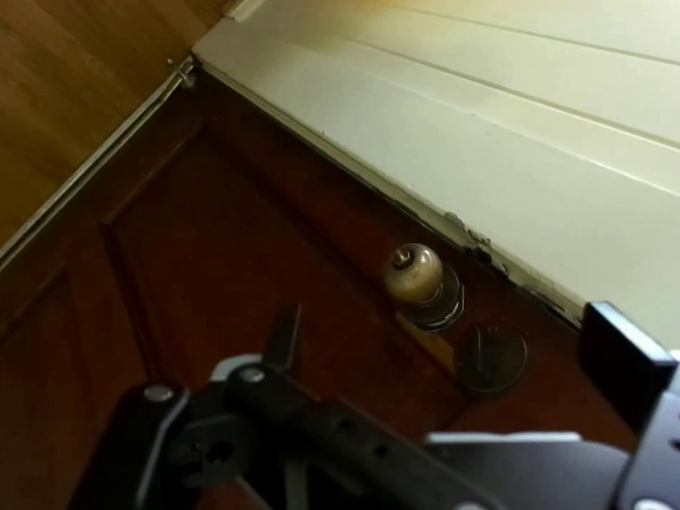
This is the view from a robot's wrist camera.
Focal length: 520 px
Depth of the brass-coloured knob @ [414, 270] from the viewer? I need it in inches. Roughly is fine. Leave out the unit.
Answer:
17
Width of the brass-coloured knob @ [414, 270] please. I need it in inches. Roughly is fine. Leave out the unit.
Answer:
2
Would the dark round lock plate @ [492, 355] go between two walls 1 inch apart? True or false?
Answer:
False.
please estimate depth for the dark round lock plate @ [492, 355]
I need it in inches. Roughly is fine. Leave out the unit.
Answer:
17
